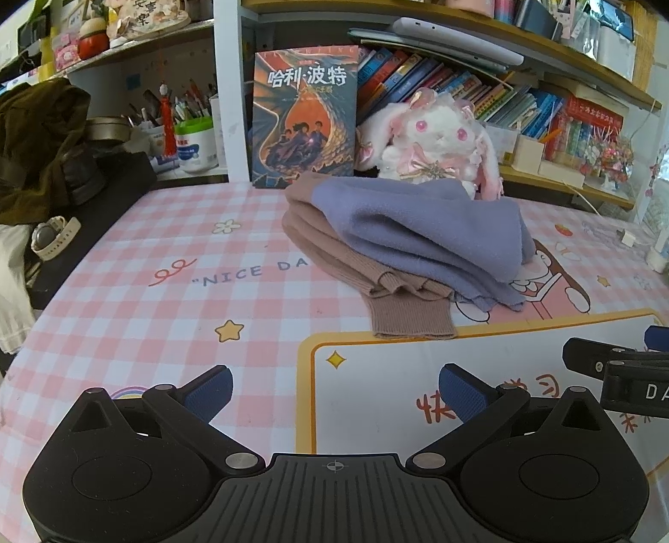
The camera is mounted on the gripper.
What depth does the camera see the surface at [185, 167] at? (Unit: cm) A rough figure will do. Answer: 58 cm.
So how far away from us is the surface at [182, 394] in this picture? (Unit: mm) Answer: 96 mm.
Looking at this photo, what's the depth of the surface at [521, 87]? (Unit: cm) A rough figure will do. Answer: 50 cm.
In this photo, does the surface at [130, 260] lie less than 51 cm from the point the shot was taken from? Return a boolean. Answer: True
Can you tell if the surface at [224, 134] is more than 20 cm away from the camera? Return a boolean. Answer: True
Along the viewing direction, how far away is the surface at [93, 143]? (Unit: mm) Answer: 466 mm.
